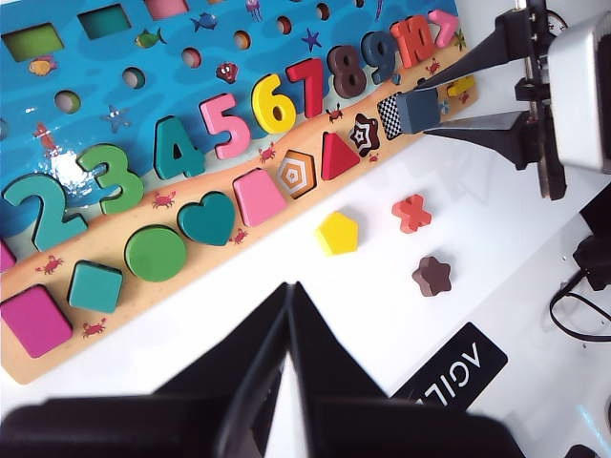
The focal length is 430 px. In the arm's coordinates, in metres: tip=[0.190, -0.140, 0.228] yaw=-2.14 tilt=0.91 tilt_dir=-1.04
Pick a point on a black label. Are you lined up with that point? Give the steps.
Black label: pixel (451, 370)
Spot straight below the gripper: (189, 336)
Error right in the image ≈ 0.259 m
Error up in the image ≈ -0.023 m
Image right, in the arm's axes = (cos(yaw), sin(yaw)) = (cos(-2.14), sin(-2.14)) = (-0.539, -0.842)
Image up, in the arm's axes = (-sin(yaw), cos(yaw)) = (0.842, -0.539)
Move = error right × image right + error up × image up = 0.259 × (-0.539, -0.842) + (-0.023) × (0.842, -0.539) = (-0.159, -0.206) m
Goal = tip + move = (0.190, -0.140) + (-0.159, -0.206) = (0.031, -0.346) m
Distance to move = √((-0.159)² + (-0.206)²) = 0.260 m
Lined up (within 0.02 m)? 0.260 ≥ 0.02, so no
